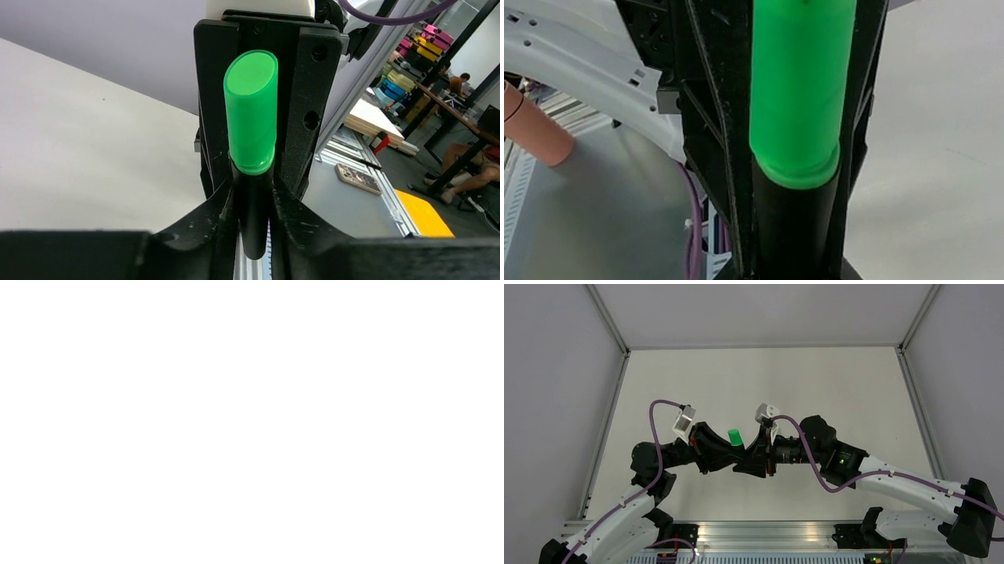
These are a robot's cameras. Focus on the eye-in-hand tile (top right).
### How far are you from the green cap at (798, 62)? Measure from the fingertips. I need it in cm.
9.0 cm.

